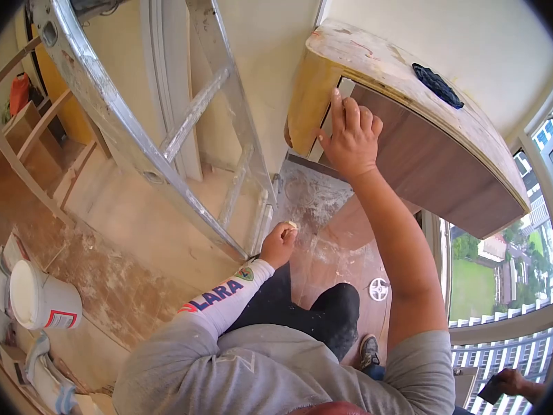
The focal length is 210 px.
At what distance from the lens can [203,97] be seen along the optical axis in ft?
1.200

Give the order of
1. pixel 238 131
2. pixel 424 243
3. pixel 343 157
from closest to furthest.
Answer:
pixel 424 243
pixel 343 157
pixel 238 131

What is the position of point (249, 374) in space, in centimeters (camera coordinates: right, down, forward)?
(-3.2, 20.2, 19.6)

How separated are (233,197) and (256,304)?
29.3cm

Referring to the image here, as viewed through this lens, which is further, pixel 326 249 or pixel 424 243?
pixel 326 249

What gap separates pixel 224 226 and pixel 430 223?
111.8 cm

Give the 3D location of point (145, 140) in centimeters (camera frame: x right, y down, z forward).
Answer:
(-17.1, -8.7, 22.8)

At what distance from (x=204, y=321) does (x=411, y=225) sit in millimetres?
397

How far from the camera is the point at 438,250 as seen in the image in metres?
0.865

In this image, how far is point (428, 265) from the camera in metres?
0.252

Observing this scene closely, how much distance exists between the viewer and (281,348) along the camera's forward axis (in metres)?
0.313

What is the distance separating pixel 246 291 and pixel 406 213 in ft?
1.206

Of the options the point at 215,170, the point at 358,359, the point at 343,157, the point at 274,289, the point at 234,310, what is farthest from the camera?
the point at 215,170

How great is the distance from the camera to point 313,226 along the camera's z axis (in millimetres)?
1050

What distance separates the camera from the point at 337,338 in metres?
0.494

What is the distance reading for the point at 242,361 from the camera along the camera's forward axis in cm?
22.4

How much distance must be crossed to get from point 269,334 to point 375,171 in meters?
0.371

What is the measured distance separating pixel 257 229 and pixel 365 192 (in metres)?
0.532

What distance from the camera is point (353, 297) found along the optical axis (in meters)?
0.630

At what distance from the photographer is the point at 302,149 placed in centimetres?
47.4

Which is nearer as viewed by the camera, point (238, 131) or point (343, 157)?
point (343, 157)

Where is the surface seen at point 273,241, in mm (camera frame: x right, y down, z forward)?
(-7, 85, 529)

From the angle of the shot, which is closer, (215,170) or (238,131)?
(238,131)
